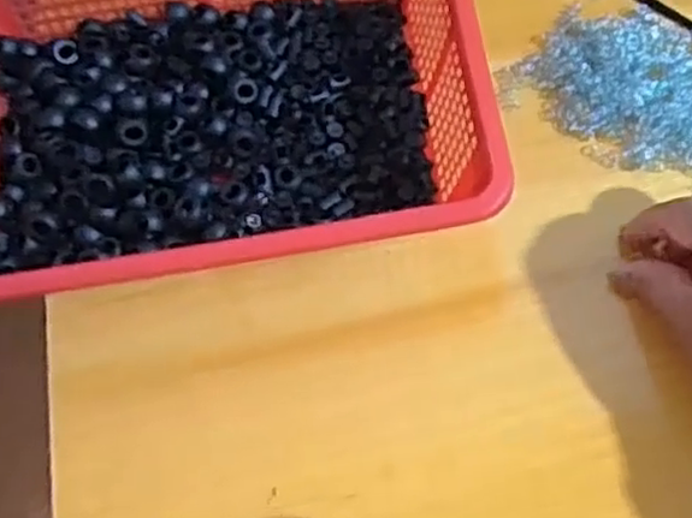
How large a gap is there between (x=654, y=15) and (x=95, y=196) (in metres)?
0.331

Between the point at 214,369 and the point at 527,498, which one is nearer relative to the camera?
the point at 527,498

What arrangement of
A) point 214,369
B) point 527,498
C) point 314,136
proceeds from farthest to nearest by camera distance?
point 314,136 → point 214,369 → point 527,498

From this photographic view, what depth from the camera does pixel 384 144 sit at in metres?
0.453

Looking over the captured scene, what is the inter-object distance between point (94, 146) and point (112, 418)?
15.1cm

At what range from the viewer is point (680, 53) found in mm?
442

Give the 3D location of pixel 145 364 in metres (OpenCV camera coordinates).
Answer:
(-0.095, 0.050, 0.410)

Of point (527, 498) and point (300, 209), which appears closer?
point (527, 498)

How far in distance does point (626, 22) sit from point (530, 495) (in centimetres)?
27.1

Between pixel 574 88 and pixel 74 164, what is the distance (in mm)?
277

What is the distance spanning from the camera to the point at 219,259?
1.261ft

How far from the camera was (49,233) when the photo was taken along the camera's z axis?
1.490 feet

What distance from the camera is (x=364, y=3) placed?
1.639ft

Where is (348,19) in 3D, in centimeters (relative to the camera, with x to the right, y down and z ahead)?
(0.2, -14.3, 48.9)

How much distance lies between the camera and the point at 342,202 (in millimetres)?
441

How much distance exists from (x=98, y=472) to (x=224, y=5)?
0.274m

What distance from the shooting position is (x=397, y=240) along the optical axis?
44.6 cm

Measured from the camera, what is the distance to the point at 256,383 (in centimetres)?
41.2

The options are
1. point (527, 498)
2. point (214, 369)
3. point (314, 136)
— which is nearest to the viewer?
point (527, 498)

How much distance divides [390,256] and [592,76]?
5.98 inches

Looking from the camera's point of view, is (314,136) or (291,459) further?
(314,136)

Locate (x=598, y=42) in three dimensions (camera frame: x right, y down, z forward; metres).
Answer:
(0.143, -0.123, 0.449)

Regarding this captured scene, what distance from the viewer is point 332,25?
0.489 metres
